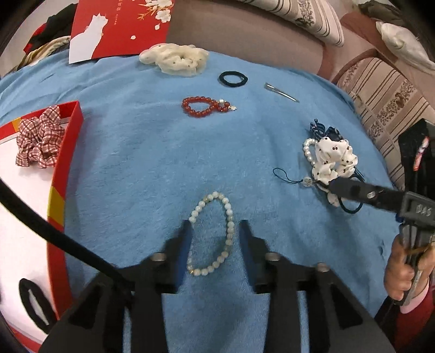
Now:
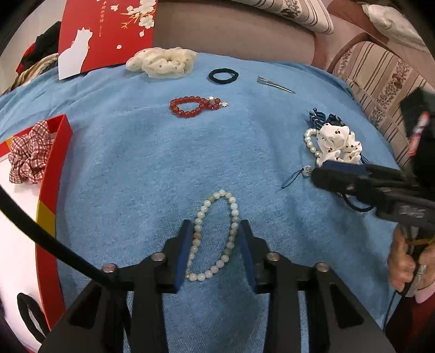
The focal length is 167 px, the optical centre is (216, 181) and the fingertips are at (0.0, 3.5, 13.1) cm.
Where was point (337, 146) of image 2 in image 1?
[333, 159]
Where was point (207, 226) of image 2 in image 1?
[210, 222]
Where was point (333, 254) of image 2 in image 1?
[321, 255]
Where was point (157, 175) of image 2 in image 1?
[168, 170]
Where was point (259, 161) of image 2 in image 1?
[261, 164]
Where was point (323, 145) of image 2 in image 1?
[320, 156]
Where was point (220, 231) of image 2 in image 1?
[222, 227]
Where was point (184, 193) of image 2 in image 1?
[193, 188]
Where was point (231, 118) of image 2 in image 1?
[238, 121]
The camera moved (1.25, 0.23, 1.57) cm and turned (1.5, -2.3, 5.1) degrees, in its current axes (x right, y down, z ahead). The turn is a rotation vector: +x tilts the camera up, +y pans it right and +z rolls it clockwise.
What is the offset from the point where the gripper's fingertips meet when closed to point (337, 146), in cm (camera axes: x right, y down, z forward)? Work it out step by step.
Match in image 1: (333, 159)
Lens distortion: too large to triangulate
Depth by eye ~ 17.5 cm
Right of the camera ~ 15.9 cm
Down from the camera ~ -4.7 cm
From the fingertips = (right, down, depth) - fingertips = (15.9, -4.7, 17.5) - (0.0, 3.5, 13.1) = (15.9, -8.2, 4.4) cm
Between the fingers? no
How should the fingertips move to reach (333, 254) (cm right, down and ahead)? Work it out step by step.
Match in image 1: (321, 255)
Lens distortion: too large to triangulate
Depth by eye ~ 12.8 cm
Right of the camera ~ 12.0 cm
Down from the camera ~ 7.4 cm
From the fingertips = (right, down, depth) - fingertips = (12.0, 7.4, 12.8) - (0.0, 3.5, 13.1) = (12.0, 3.9, -0.3) cm
Between the fingers? no
